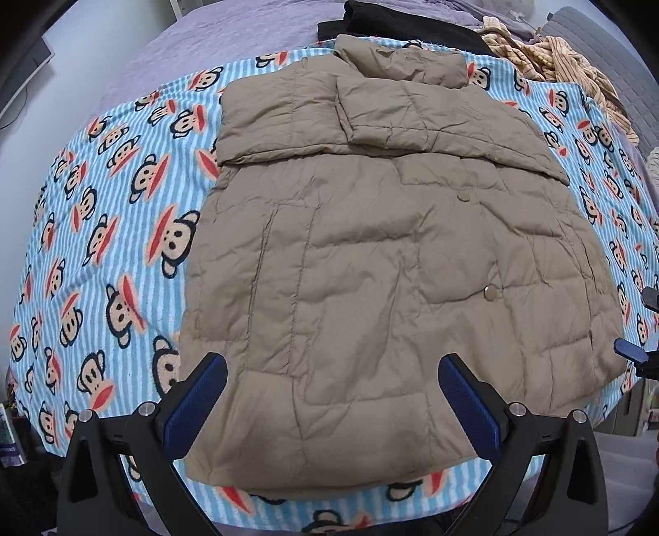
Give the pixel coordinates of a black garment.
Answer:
(395,21)

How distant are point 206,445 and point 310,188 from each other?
10.16 inches

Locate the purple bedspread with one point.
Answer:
[214,45]

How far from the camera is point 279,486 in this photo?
15.6 cm

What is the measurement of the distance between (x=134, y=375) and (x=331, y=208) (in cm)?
28.4

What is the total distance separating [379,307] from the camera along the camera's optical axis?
0.673 feet

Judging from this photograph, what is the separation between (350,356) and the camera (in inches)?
7.69

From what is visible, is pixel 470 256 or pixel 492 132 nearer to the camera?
pixel 470 256

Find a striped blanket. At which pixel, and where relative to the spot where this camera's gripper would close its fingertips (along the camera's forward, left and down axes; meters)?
(124, 230), offset (0.125, 0.280, -0.104)

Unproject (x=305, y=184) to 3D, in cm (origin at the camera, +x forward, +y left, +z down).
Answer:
(23.9, 2.5, -9.7)

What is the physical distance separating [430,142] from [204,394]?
1.058 ft

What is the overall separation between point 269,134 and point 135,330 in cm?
27.1

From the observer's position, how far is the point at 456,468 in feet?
0.57

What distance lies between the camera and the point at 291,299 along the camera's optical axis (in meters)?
0.21

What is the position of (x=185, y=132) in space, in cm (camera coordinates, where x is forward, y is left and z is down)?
(29.3, 22.1, -22.8)

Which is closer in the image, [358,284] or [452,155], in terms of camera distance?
[358,284]

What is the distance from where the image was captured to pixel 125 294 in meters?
0.23

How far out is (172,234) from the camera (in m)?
0.25

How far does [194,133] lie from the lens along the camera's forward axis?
292mm

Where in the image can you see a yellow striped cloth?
(567, 62)

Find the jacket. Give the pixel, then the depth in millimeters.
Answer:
[391,264], 215 millimeters

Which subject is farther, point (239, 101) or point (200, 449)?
point (239, 101)
